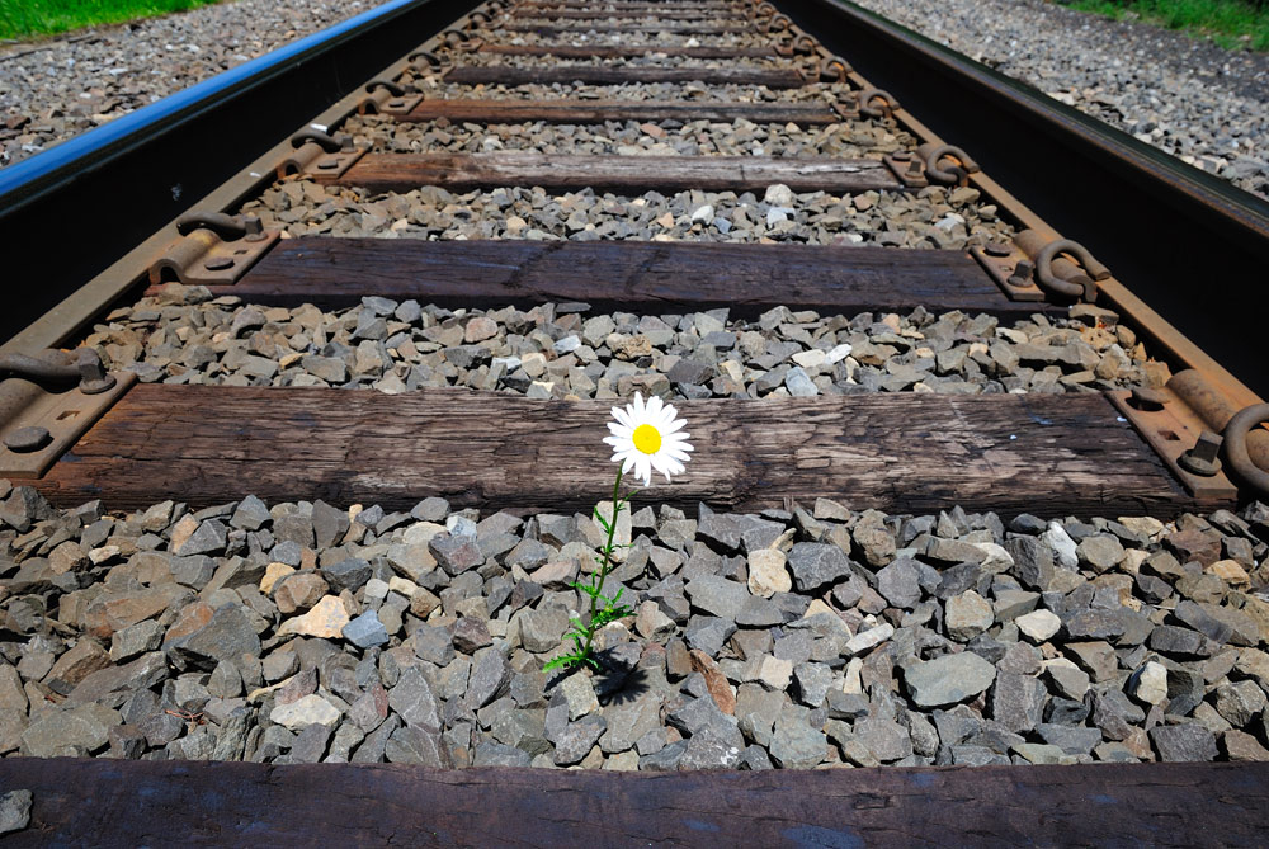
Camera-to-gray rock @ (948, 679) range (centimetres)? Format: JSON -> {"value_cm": 71.7}
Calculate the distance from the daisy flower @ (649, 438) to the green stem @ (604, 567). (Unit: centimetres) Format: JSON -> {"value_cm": 9.2}
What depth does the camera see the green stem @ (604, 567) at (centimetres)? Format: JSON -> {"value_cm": 72.9}
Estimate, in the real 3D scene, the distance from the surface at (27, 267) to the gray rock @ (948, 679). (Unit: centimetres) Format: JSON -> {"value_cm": 87.5}
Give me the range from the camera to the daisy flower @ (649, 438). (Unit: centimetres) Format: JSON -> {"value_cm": 71.2}
